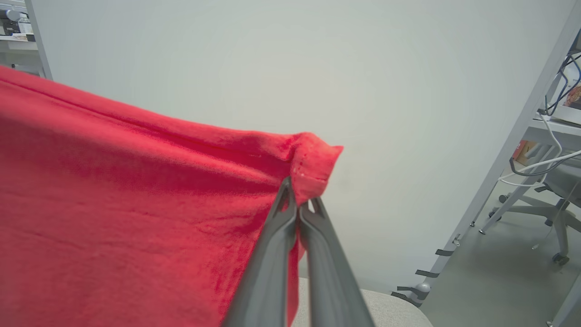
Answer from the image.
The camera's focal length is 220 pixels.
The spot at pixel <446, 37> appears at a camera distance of 390mm.
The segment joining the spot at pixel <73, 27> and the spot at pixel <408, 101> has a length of 805mm.
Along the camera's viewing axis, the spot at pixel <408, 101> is 450mm out.
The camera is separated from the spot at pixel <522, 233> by 1342mm.
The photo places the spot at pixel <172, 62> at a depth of 508mm.
